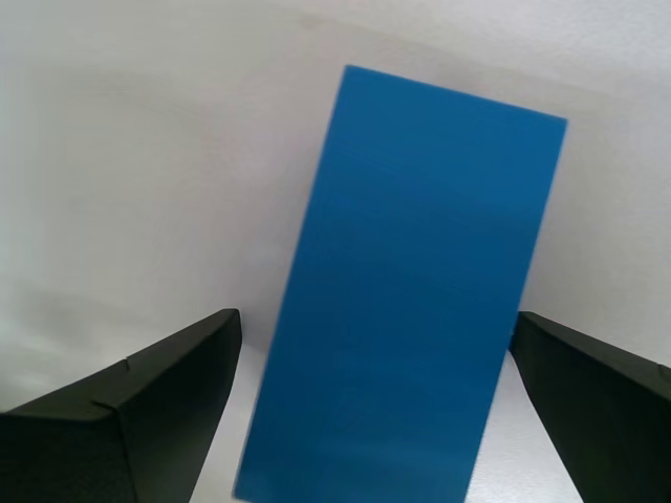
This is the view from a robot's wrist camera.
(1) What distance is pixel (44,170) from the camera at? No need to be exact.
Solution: about 11 cm
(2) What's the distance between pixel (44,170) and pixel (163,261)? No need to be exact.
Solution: about 4 cm
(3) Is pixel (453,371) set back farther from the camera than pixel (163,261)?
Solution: no
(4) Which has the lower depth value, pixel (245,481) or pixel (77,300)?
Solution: pixel (245,481)
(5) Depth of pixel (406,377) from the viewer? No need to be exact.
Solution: about 8 cm
